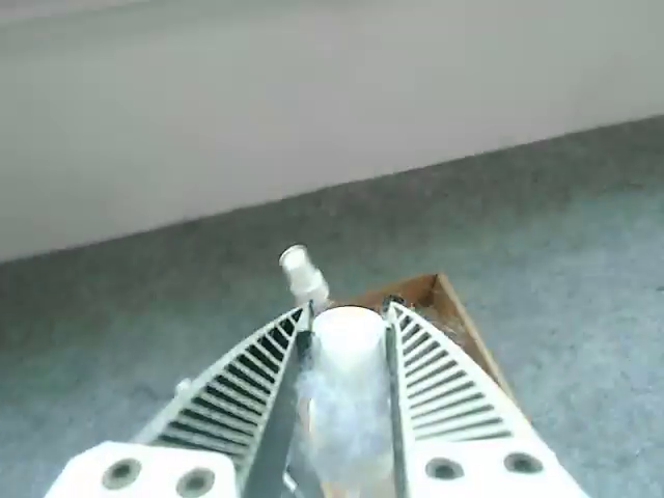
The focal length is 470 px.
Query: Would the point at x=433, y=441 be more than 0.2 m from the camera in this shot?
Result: no
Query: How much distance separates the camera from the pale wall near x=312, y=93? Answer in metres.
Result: 0.444
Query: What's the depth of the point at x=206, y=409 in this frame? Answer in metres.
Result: 0.092
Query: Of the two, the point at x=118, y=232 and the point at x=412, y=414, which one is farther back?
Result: point at x=118, y=232
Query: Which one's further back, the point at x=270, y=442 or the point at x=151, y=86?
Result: point at x=151, y=86
